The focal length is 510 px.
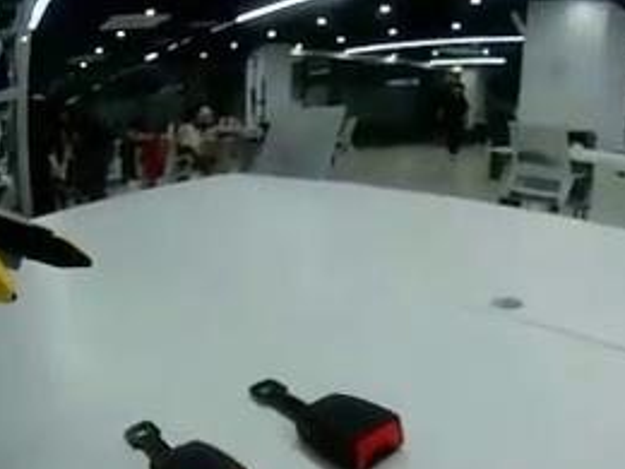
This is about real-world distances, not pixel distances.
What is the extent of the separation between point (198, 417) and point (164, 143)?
5638 millimetres

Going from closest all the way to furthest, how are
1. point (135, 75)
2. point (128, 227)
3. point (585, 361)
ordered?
point (585, 361) → point (128, 227) → point (135, 75)

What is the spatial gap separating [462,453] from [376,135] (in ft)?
21.457

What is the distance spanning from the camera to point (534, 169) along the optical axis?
300.8 cm

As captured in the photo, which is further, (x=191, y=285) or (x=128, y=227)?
(x=128, y=227)

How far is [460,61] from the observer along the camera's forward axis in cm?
626.9

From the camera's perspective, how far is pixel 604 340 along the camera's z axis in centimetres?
48.9

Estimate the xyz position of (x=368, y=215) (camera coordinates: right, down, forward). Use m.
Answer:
(0.132, -0.045, 1.199)

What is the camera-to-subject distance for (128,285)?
81.8 cm

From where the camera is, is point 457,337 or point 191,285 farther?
point 191,285

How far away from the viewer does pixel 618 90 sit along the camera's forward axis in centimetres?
499.2

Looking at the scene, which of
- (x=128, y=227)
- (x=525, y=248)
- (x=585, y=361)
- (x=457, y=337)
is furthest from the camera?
(x=128, y=227)

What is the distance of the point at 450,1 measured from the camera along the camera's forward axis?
228.01 inches

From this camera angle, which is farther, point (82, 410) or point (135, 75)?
point (135, 75)

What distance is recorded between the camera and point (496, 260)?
0.806m

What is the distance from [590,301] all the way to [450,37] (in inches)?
250.02

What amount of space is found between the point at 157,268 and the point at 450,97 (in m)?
5.882

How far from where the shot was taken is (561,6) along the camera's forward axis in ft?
16.508

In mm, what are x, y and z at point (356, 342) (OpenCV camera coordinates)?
(47, 115, 538)

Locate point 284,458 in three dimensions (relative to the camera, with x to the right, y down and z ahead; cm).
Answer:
(-2.8, 16.0, 35.2)

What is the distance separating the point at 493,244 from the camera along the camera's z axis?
912 mm

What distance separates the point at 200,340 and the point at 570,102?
5.680 m

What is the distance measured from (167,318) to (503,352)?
0.430 meters
